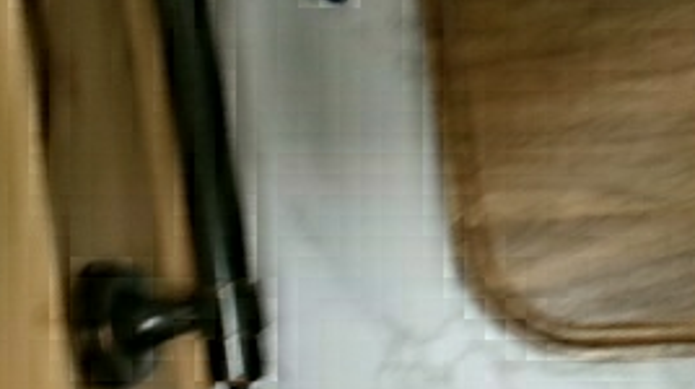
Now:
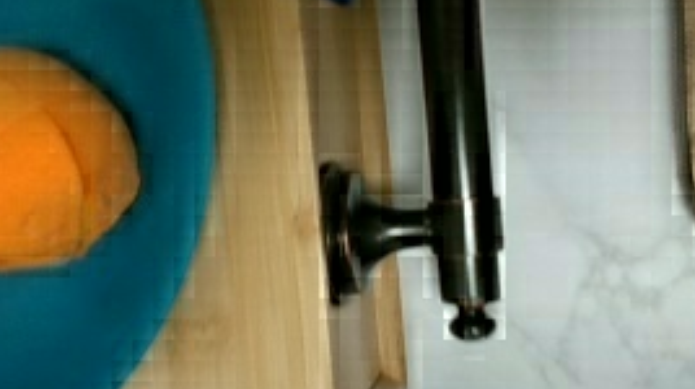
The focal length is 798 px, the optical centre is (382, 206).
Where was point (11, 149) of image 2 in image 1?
out of view
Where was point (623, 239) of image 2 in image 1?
[414, 321]
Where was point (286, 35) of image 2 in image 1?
[29, 149]
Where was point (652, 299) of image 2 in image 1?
[443, 375]
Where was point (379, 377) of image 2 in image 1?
out of view
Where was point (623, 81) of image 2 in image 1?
[402, 178]
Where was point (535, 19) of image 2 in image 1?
[322, 127]
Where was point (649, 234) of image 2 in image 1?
[436, 315]
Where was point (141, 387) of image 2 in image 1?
out of view
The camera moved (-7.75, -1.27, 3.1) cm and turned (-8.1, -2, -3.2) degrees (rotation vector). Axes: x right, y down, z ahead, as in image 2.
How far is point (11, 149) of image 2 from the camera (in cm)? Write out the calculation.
Match in image 1: out of view, so can't triangulate
Depth by eye ≈ 19.2 cm
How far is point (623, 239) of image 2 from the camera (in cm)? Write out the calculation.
Match in image 1: (414, 321)
Lens distortion: small
Corrected for the turn = (414, 321) rotated by (8.1, 2, 3.2) degrees = (438, 210)
Shift in x = 438 − 623 = -185 px
Pixels from centre = 438 − 382 = 56 px
Depth = (focal length × move right − pixels from centre × move ahead) ÷ shift = (798 × (-7.75) − 56 × 3.1) ÷ (-185) = (-6184.5 − 173.6) ÷ (-185) = -6358.1 ÷ (-185) = 34.4 cm
